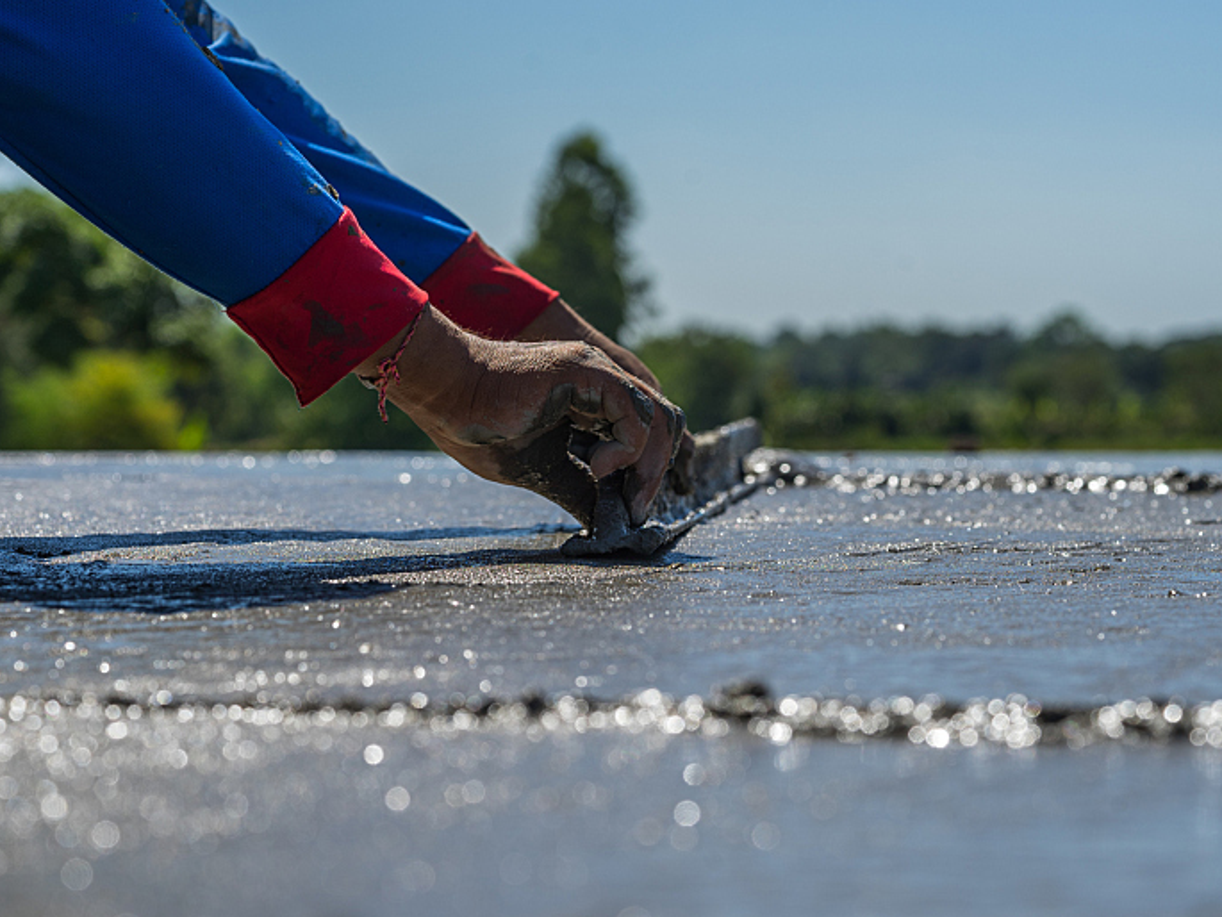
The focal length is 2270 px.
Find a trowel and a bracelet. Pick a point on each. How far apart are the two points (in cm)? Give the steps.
Trowel: at (675, 496), depth ≈ 148.2 cm
Bracelet: at (389, 370), depth ≈ 120.5 cm
Gap across the image ≈ 16.1 cm
Depth gap = 148.2 - 120.5 = 27.7 cm
Distance = √(gap across the image² + depth gap²) = √(16.1² + 27.7²) = 32.0 cm
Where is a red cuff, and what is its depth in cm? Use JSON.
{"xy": [330, 309], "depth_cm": 118.7}
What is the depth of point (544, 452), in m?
1.254
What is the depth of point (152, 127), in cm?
115.6
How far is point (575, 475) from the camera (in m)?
1.269
